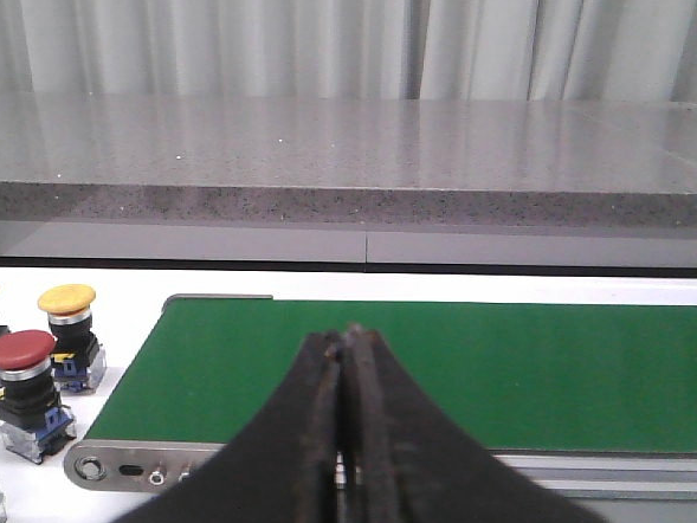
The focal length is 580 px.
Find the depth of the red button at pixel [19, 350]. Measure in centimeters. It's roughly 34.8 centimeters from the lens.
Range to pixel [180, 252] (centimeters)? It's 63.0 centimeters away.
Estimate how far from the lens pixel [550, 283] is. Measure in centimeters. Depth: 61.1 centimeters.
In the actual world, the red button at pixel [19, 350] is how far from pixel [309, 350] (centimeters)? It's about 30.6 centimeters.
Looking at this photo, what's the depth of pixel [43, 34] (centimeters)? Approximately 100.4 centimeters.
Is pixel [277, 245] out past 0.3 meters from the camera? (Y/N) Y
